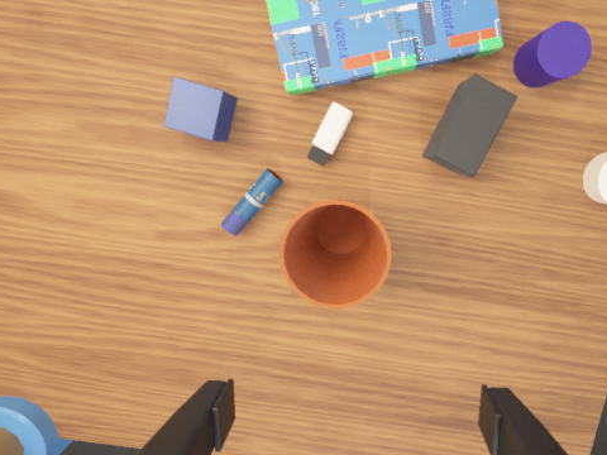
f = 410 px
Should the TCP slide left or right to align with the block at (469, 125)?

Easy: right.

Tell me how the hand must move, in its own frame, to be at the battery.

Head 9.4 centimetres to the left, 3.4 centimetres up and 22.5 centimetres forward.

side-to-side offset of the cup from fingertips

2.2 centimetres to the left or so.

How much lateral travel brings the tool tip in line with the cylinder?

Probably 14.4 centimetres to the right.

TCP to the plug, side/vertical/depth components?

Approximately 2.6 centimetres to the left, 9.2 centimetres up and 23.1 centimetres forward.

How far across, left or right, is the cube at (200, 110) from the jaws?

12.5 centimetres to the left.

